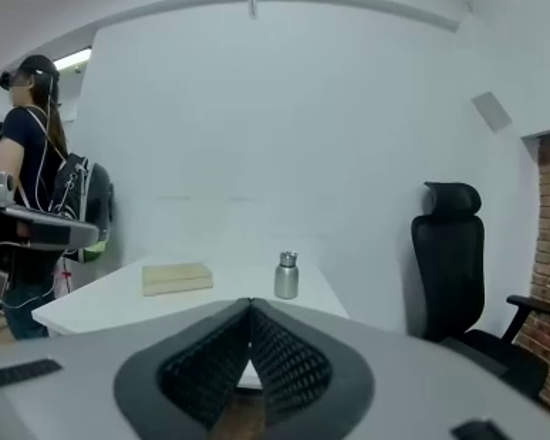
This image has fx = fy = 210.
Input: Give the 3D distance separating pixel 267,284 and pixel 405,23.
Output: 156.4 cm
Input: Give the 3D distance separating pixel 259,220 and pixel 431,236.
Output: 74.0 cm
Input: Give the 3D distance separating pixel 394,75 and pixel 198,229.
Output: 123.1 cm
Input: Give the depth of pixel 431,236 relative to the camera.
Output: 82.2 cm
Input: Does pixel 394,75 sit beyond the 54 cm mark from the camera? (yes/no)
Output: yes
